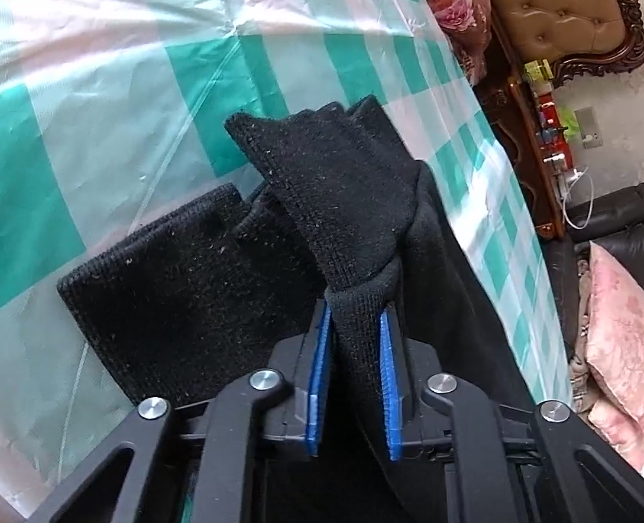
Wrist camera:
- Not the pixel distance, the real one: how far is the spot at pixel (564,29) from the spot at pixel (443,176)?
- ~48.9 inches
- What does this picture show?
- A black gripper with blue pads holds a piece of black knitted fabric over a covered surface, with some furniture in the background.
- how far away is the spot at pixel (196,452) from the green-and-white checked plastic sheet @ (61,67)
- ~4.7 inches
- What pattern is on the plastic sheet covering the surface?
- It has a green and white checked pattern.
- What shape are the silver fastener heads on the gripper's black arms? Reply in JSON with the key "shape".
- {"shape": "round"}
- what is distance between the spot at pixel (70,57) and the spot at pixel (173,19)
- ~2.0 inches
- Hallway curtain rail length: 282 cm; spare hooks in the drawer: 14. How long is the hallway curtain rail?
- 282 cm
